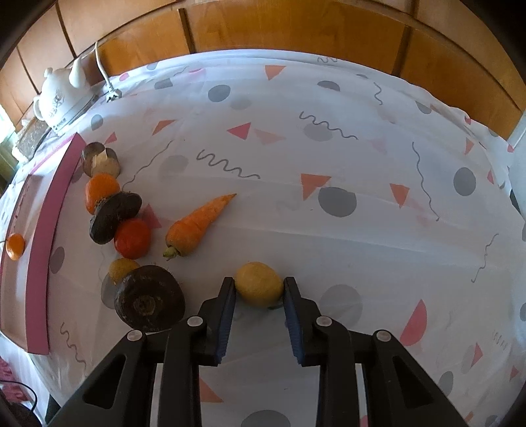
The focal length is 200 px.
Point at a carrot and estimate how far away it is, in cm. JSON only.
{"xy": [197, 226], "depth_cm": 13.4}
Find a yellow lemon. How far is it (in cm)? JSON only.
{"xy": [259, 284], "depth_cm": 10.8}
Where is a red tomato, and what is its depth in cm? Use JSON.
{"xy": [132, 237], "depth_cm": 12.3}
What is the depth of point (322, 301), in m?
0.120
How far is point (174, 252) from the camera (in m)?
0.126
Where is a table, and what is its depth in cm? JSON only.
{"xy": [328, 230], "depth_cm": 14.0}
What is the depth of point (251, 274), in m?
0.112
